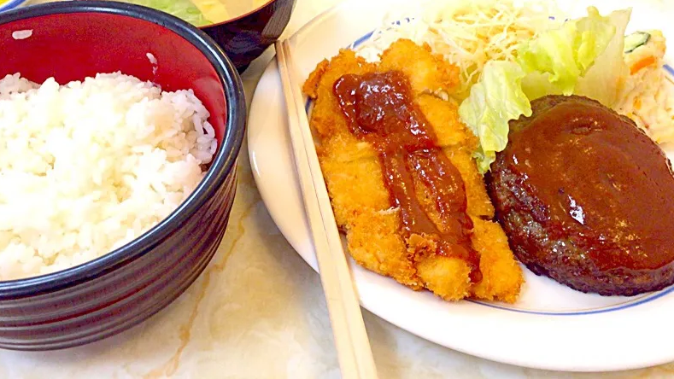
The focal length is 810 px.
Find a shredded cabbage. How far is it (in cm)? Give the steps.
Position in the image: (470, 30)
Endpoints: (359, 49), (562, 18)
Size in pixels = sqrt((562 - 359)^2 + (49 - 18)^2) = 205 px
Physical size ≈ 10.6 cm
Distance from the camera = focal length * physical size / size in pixels = 810 * 10.6 / 205 = 41.9 cm
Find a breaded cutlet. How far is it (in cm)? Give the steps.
Position in the image: (375, 196)
Endpoints: (342, 50), (465, 296)
Size in pixels = sqrt((465 - 342)^2 + (296 - 50)^2) = 275 px
Physical size ≈ 11.2 cm
Distance from the camera = focal length * physical size / size in pixels = 810 * 11.2 / 275 = 33.0 cm
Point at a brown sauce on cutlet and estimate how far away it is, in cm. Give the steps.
Position in the image: (410, 159)
Endpoints: (359, 75), (480, 280)
Size in pixels = sqrt((480 - 359)^2 + (280 - 75)^2) = 238 px
Physical size ≈ 10.0 cm
Distance from the camera = focal length * physical size / size in pixels = 810 * 10.0 / 238 = 34.0 cm
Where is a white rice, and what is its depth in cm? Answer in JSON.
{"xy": [48, 175], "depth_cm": 30.2}
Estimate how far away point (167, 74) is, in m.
0.334
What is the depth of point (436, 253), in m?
0.301
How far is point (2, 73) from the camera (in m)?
0.335
